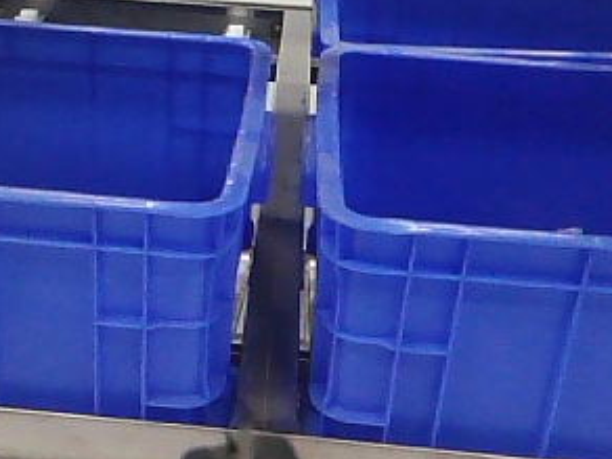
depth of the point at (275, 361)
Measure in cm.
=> 66.9 centimeters
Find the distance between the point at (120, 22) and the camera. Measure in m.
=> 1.464 meters
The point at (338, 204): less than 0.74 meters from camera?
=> yep
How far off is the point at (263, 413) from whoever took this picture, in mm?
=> 619 millimeters
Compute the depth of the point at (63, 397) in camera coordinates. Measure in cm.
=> 61.3 centimeters
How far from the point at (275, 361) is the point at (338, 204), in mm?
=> 149 millimeters
